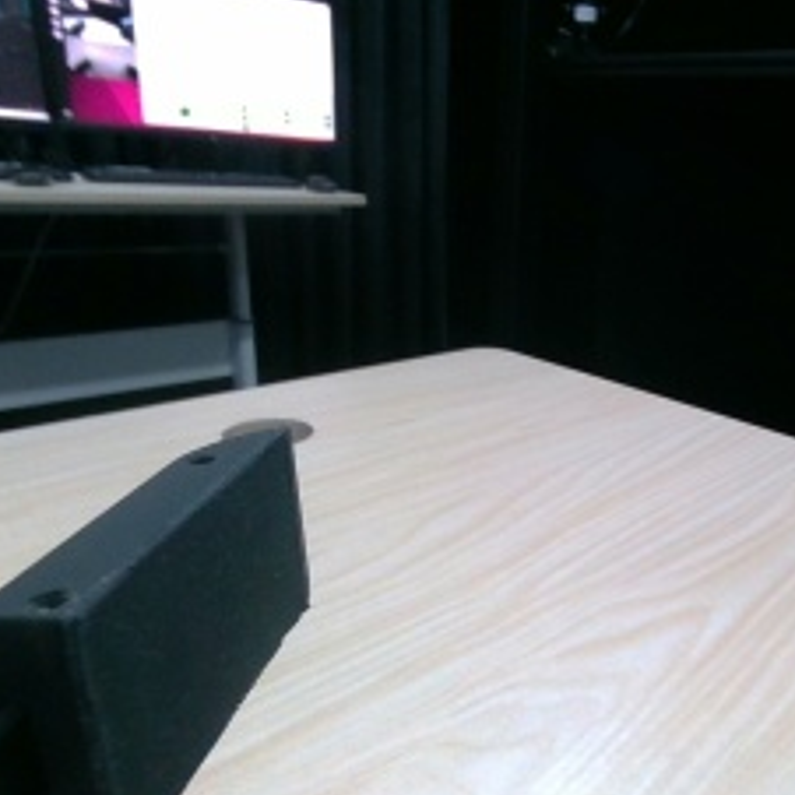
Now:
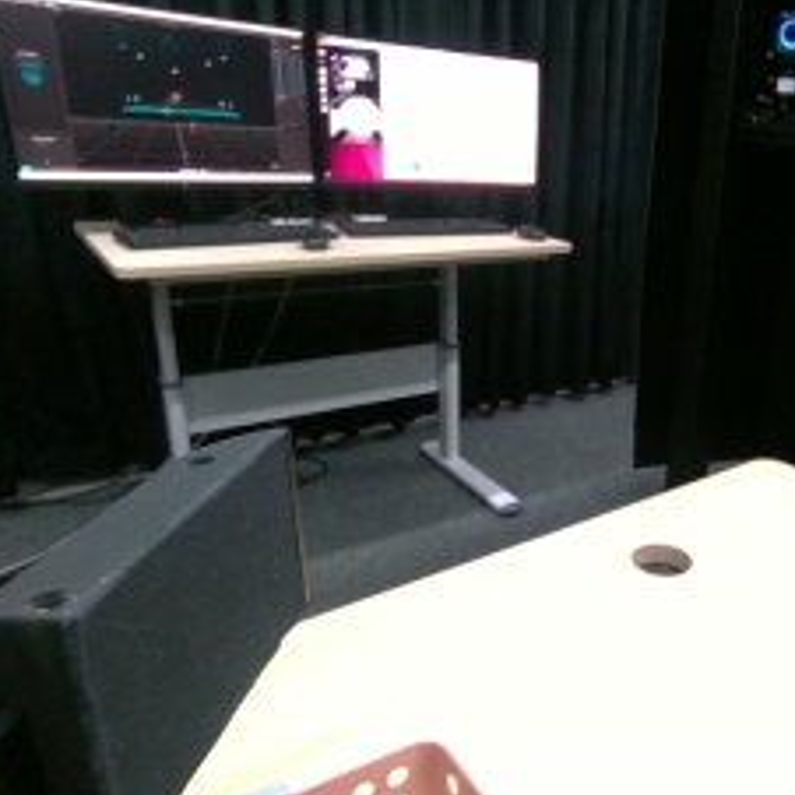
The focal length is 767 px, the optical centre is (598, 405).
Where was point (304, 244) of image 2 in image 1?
[18, 179]
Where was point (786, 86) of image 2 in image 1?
[584, 14]
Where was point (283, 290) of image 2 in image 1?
[31, 248]
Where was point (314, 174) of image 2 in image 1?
[48, 111]
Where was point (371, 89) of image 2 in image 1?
[115, 15]
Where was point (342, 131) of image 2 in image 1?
[84, 63]
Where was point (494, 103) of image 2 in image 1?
[278, 46]
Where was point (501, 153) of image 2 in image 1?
[290, 102]
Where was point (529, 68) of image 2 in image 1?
[319, 9]
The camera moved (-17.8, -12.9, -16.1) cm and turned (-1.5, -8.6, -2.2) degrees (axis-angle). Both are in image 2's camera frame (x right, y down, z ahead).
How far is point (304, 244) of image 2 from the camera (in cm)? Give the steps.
Match in image 1: (18, 179)
Lens distortion: small
Corrected for the turn = (18, 179) rotated by (1.5, 8.6, 2.2) degrees = (186, 161)
Parallax in x = 186 − 304 = -118 px
Pixels from centre = 186 − 598 = -412 px
Depth = (focal length × move right − pixels from centre × move ahead) / parallax = (767 × (-17.8) − (-412) × (-16.1)) / (-118) = (-13652.6 − 6633.2) / (-118) = -20285.8 / (-118) = 171.9 cm
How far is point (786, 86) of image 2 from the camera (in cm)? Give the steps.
Match in image 1: (584, 14)
Lens distortion: small
Corrected for the turn = (584, 14) rotated by (1.5, 8.6, 2.2) degrees = (716, -14)
Parallax in y = -14 − 86 = -100 px
Pixels from centre = -14 − 405 = -419 px
Depth = (focal length × move down − pixels from centre × move ahead) / parallax = (767 × (-12.9) − (-419) × (-16.1)) / (-100) = (-9894.3 − 6745.9) / (-100) = -16640.2 / (-100) = 166.4 cm
